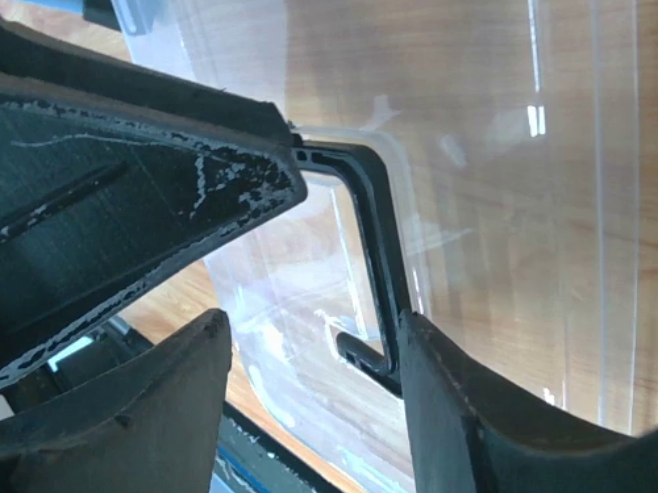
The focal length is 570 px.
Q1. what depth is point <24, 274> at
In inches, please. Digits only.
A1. 4.3

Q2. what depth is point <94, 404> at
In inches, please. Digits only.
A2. 3.4

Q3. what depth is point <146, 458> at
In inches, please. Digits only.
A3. 3.3

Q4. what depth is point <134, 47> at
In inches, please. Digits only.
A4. 9.2

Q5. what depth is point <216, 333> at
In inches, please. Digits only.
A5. 4.9

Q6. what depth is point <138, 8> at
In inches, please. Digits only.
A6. 8.6

